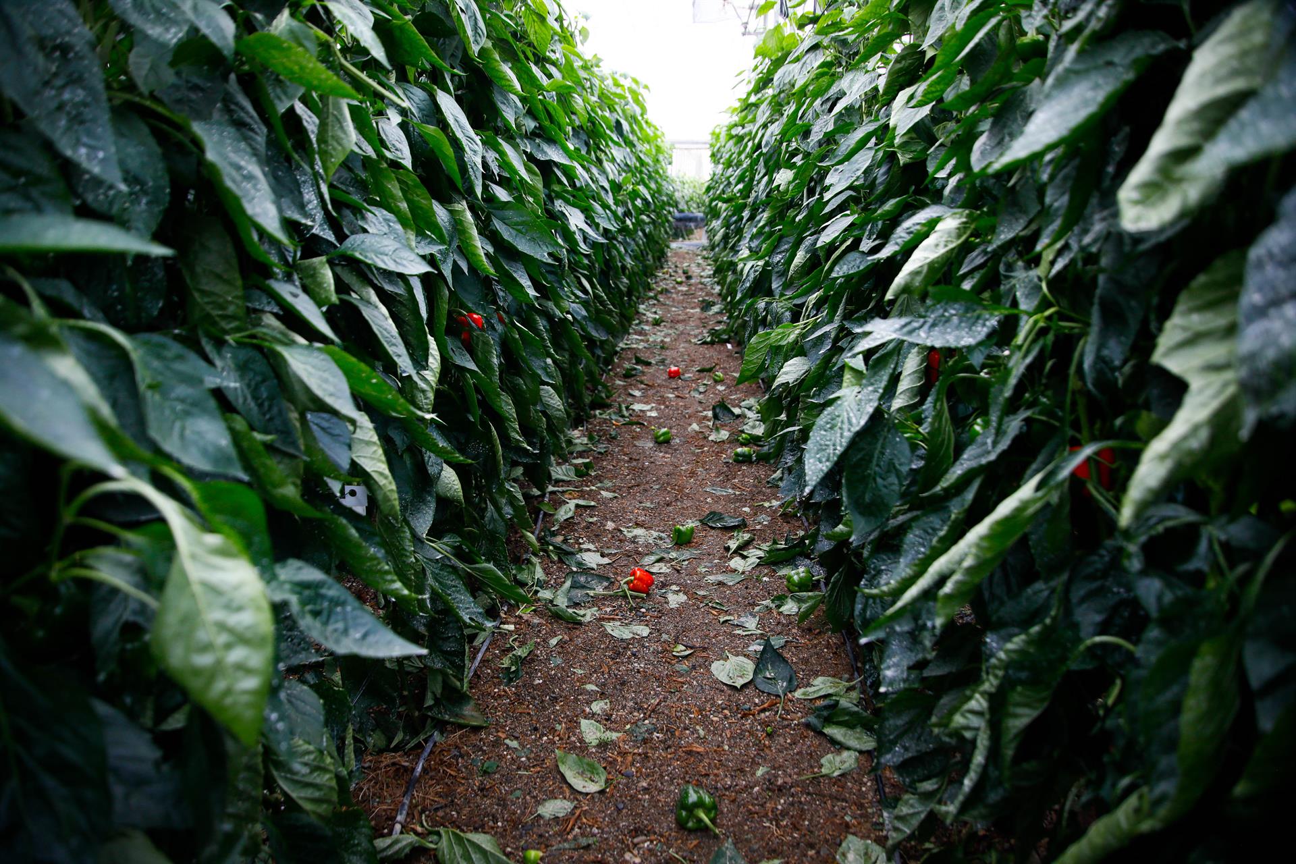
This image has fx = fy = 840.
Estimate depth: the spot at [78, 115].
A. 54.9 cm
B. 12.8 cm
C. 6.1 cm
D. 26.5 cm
A. 54.9 cm
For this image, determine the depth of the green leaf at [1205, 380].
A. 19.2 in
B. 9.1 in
A. 19.2 in
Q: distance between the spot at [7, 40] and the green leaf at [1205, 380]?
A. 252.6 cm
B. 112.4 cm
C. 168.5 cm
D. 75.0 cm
D. 75.0 cm
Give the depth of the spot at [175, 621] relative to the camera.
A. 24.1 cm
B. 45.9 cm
B. 45.9 cm
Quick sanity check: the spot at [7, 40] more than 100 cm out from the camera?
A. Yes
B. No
B. No
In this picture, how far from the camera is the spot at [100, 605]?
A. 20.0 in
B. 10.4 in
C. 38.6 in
A. 20.0 in
